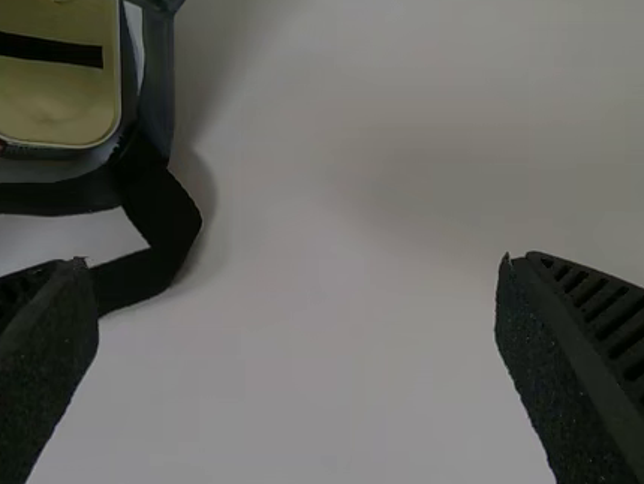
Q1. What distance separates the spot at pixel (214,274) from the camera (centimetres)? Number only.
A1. 24.9

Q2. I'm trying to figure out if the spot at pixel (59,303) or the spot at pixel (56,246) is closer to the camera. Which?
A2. spot at pixel (59,303)

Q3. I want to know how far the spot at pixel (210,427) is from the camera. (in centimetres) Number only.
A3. 23.2

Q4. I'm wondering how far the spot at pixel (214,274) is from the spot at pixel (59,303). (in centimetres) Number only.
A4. 14.8

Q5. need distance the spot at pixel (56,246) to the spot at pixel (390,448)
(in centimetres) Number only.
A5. 18.1

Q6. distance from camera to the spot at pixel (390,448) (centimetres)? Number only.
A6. 20.8

